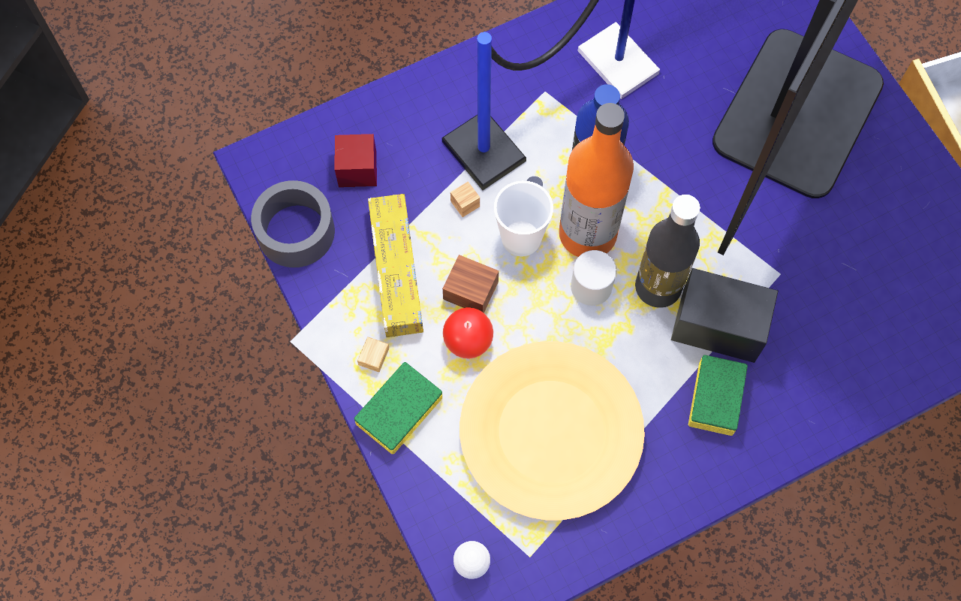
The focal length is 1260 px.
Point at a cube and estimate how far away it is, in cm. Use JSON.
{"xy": [465, 199], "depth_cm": 161.5}
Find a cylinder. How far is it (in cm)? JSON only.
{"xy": [593, 277], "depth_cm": 154.4}
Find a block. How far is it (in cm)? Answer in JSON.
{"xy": [470, 284], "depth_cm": 156.1}
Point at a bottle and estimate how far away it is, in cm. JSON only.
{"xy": [669, 255], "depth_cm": 145.1}
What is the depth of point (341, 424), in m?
2.347
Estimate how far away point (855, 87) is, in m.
1.696
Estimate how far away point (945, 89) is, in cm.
215.4
